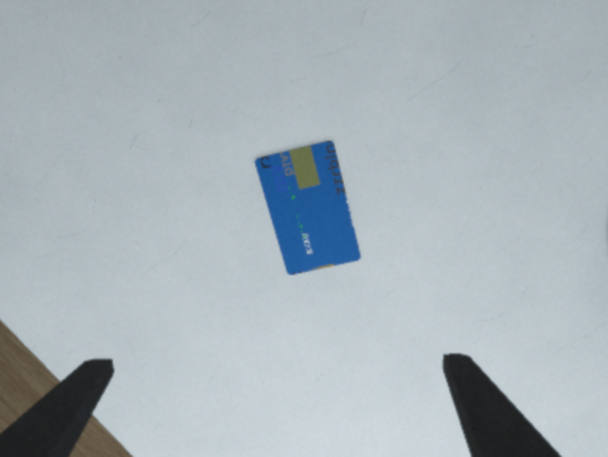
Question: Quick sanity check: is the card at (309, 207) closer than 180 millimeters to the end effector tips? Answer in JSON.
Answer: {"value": false}

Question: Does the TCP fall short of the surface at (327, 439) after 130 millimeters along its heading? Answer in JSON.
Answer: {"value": true}

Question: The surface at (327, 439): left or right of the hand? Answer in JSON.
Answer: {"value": "right"}

